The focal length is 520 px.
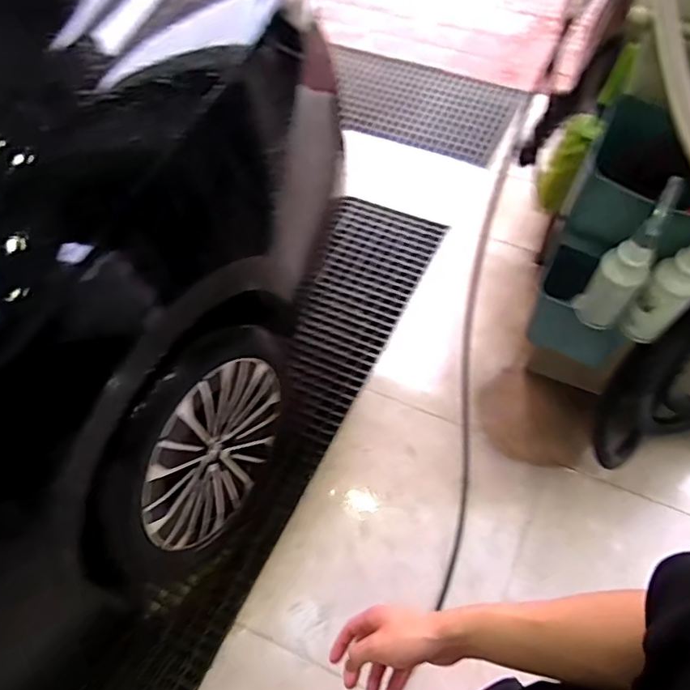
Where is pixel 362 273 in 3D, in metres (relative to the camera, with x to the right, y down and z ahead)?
(0.074, -0.246, 1.920)

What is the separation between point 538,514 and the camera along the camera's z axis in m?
1.368

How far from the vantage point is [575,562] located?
1.295 m

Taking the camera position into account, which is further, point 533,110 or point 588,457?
point 588,457

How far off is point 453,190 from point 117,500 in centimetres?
167.8

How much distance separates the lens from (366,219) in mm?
2038

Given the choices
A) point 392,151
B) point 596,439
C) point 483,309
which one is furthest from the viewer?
point 392,151

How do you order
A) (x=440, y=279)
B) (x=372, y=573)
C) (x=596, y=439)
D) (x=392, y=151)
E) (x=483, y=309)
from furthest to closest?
(x=392, y=151) → (x=440, y=279) → (x=483, y=309) → (x=372, y=573) → (x=596, y=439)

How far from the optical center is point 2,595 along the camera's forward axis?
3.900ft

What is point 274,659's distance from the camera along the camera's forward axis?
4.154 feet

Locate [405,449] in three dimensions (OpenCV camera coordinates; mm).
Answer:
(184, 314, 1494)

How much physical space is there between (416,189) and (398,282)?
0.505m

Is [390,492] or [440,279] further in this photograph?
[440,279]

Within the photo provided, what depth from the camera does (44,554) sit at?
128.3 centimetres

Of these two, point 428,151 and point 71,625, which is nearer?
point 71,625

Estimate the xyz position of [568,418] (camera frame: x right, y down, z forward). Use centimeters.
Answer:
(69.3, 22.6, 151.1)

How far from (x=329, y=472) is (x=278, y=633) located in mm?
460

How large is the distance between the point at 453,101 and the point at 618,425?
1.791m

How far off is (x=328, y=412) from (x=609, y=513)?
2.880ft

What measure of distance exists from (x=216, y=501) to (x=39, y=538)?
43.1 centimetres

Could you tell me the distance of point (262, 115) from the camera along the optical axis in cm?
123.6

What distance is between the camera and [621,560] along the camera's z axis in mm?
1269

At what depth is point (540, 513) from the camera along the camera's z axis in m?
1.368
